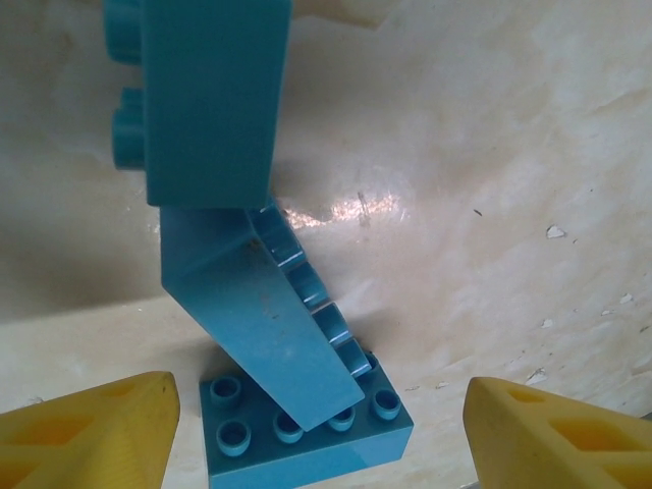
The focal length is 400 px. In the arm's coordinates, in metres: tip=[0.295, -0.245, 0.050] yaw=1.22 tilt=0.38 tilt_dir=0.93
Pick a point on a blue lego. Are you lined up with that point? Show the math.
Blue lego: at (198, 127)
Going straight down, the gripper lands at: (316, 379)
Error right in the image: about -0.019 m
Error up in the image: about 0.063 m
Image right, in the arm's axes = (cos(yaw), sin(yaw)) = (cos(1.22), sin(1.22)) = (0.344, 0.939)
Image up, in the arm's axes = (-sin(yaw), cos(yaw)) = (-0.939, 0.344)
Move = error right * image right + error up * image up = -0.019 * (0.344, 0.939) + 0.063 * (-0.939, 0.344) = (-0.066, 0.004) m
Target = tip + move = (0.295, -0.245) + (-0.066, 0.004) = (0.229, -0.241) m
Distance to move = sqrt((-0.066)^2 + 0.004^2) = 0.066 m
Lined up (within 0.02 m)? 0.066 >= 0.02, so no
